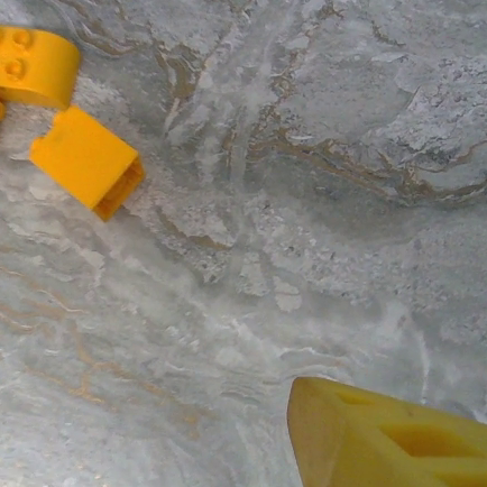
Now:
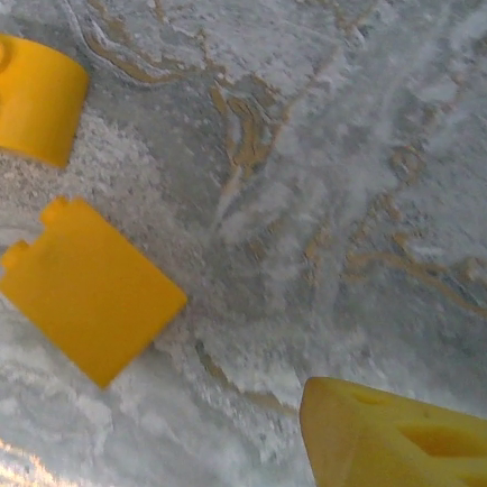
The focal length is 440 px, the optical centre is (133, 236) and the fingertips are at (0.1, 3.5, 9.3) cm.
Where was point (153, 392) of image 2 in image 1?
[130, 242]
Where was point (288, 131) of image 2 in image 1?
[206, 74]
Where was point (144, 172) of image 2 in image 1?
[117, 107]
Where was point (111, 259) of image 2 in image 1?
[94, 136]
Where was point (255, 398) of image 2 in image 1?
[197, 241]
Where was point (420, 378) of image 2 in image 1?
[304, 219]
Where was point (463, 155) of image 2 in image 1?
[317, 78]
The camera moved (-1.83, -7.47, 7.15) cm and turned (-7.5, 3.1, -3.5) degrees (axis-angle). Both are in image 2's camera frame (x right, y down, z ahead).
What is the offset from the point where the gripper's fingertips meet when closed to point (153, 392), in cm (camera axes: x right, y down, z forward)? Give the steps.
Same point in image 1: (130, 242)
Lens distortion: small
Without the rotation = (130, 242) rotated by (7.5, -3.1, 3.5) degrees = (107, 183)
Disparity in y = 183 - 392 = -209 px
Pixels from centre = 183 - 236 = -53 px
Depth = (focal length * move down - pixels from centre * move ahead) / disparity = (440 * (-7.47) - (-53) * 7.15) / (-209) = (-3286.8 - (-378.95)) / (-209) = -2907.85 / (-209) = 13.9 cm
Right of the camera = (x - centre x) * depth / focal length = (153 - 133) * 13.9 / 440 = 0.6 cm
Down from the camera = (y - centre y) * depth / focal length = (392 - 236) * 13.9 / 440 = 4.9 cm
Offset = (right, down, depth) - fingertips = (0.6, 4.9, 13.9) - (0.1, 3.5, 9.3) = (0.5, 1.4, 4.6) cm
Between the fingers? no
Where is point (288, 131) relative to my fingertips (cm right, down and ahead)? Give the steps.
Same point in image 1: (206, 74)
Lens distortion: small
Without the rotation = (206, 74) rotated by (7.5, -3.1, 3.5) degrees = (197, 11)
Disparity in y = 11 - 131 = -120 px
Pixels from centre = 11 - 236 = -225 px
Depth = (focal length * move down - pixels from centre * move ahead) / disparity = (440 * (-7.47) - (-225) * 7.15) / (-120) = (-3286.8 - (-1608.75)) / (-120) = -1678.05 / (-120) = 14.0 cm
Right of the camera = (x - centre x) * depth / focal length = (288 - 133) * 14.0 / 440 = 4.9 cm
Down from the camera = (y - centre y) * depth / focal length = (131 - 236) * 14.0 / 440 = -3.3 cm
Offset = (right, down, depth) - fingertips = (4.9, -3.3, 14.0) - (0.1, 3.5, 9.3) = (4.8, -6.8, 4.7) cm
Between the fingers? no
